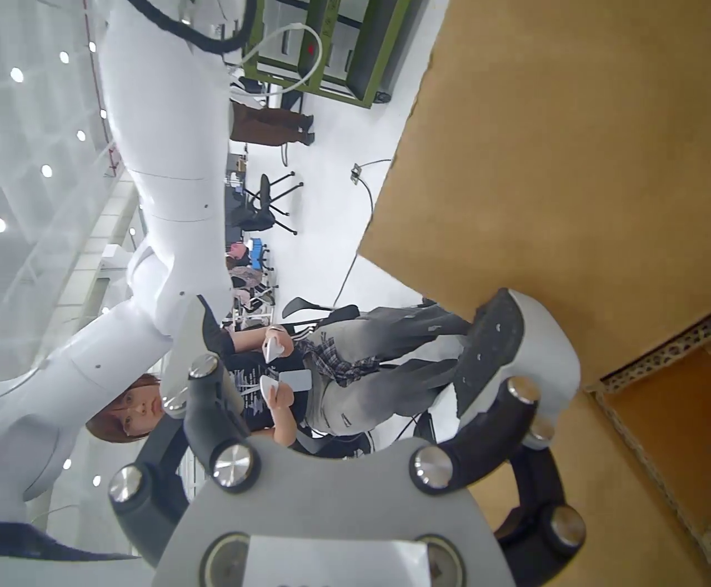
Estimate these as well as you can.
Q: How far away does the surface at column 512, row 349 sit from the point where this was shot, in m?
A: Close to 0.077 m.
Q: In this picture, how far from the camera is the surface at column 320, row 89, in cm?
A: The surface at column 320, row 89 sits about 130.0 cm away.
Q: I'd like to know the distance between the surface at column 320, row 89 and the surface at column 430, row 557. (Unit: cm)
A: They're about 164.0 cm apart.
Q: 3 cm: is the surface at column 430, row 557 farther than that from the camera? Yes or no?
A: Yes.
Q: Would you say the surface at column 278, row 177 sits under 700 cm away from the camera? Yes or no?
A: Yes.
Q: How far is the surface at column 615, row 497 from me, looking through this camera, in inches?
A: The camera is 3.6 in from the surface at column 615, row 497.
